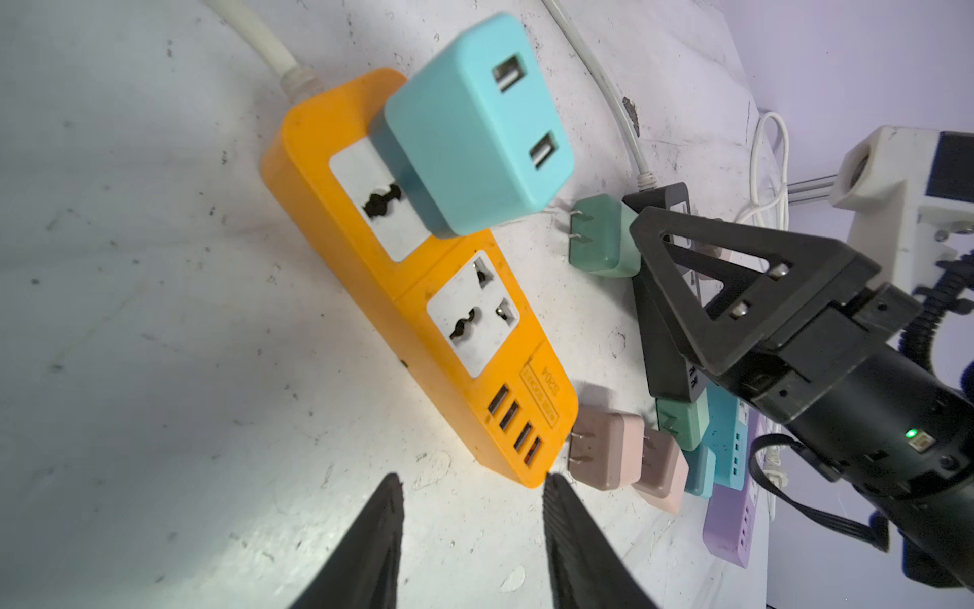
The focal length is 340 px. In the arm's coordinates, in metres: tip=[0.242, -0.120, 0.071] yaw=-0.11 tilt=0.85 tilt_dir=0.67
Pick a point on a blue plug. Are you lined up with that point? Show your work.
Blue plug: at (468, 136)
Spot straight below the gripper: (386, 445)
Gap right in the picture ≈ -0.016 m (measured parallel to the ground, though from here the point appears right of the landing spot)
Gap up in the picture ≈ 0.084 m
Picture right, in the arm's axes = (cos(yaw), sin(yaw)) = (cos(-0.11), sin(-0.11)) = (0.994, -0.110)
Picture up, in the arm's axes = (-sin(yaw), cos(yaw)) = (0.110, 0.994)
Move = gap right * picture right + gap up * picture up = -0.016 * (0.994, -0.110) + 0.084 * (0.110, 0.994) = (-0.007, 0.085) m
Target = tip + move = (0.242, -0.120) + (-0.007, 0.085) = (0.235, -0.035) m
Distance to move = sqrt((-0.007)^2 + 0.085^2) = 0.085 m
Lined up (within 0.02 m)? 0.085 >= 0.02, so no
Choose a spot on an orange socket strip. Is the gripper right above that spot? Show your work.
Orange socket strip: at (509, 409)
Spot straight below the gripper: (386, 445)
Gap right in the picture ≈ 0.042 m
Gap up in the picture ≈ 0.012 m
Picture right, in the arm's axes = (cos(yaw), sin(yaw)) = (cos(-0.11), sin(-0.11)) = (0.994, -0.110)
Picture up, in the arm's axes = (-sin(yaw), cos(yaw)) = (0.110, 0.994)
Move = gap right * picture right + gap up * picture up = 0.042 * (0.994, -0.110) + 0.012 * (0.110, 0.994) = (0.043, 0.007) m
Target = tip + move = (0.242, -0.120) + (0.043, 0.007) = (0.285, -0.113) m
Distance to move = sqrt(0.043^2 + 0.007^2) = 0.044 m
Lined up (within 0.02 m)? 0.044 >= 0.02, so no
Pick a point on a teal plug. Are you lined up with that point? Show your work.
Teal plug: at (603, 252)
Spot straight below the gripper: (386, 445)
Gap right in the picture ≈ 0.120 m
Gap up in the picture ≈ 0.086 m
Picture right, in the arm's axes = (cos(yaw), sin(yaw)) = (cos(-0.11), sin(-0.11)) = (0.994, -0.110)
Picture up, in the arm's axes = (-sin(yaw), cos(yaw)) = (0.110, 0.994)
Move = gap right * picture right + gap up * picture up = 0.120 * (0.994, -0.110) + 0.086 * (0.110, 0.994) = (0.129, 0.072) m
Target = tip + move = (0.242, -0.120) + (0.129, 0.072) = (0.371, -0.048) m
Distance to move = sqrt(0.129^2 + 0.072^2) = 0.148 m
Lined up (within 0.02 m)? 0.148 >= 0.02, so no
